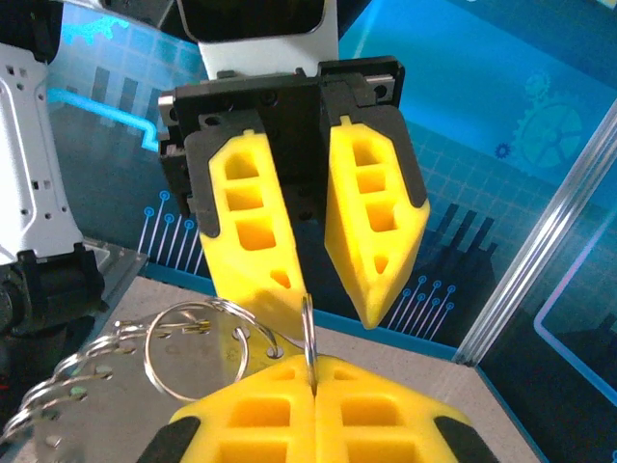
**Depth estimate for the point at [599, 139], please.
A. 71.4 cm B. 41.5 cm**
A.

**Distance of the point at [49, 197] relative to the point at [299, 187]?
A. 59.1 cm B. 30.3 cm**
B.

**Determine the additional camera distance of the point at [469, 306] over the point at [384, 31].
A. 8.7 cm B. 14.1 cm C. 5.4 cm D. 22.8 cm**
D.

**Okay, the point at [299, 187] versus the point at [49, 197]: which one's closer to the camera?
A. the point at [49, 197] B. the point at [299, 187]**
B.

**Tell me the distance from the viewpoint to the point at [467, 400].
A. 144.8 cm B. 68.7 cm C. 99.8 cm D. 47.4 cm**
B.

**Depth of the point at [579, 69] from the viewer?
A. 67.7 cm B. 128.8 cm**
A.

